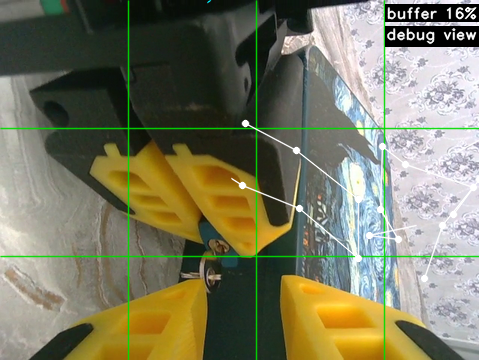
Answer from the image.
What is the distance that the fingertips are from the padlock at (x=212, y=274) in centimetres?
1.8 cm
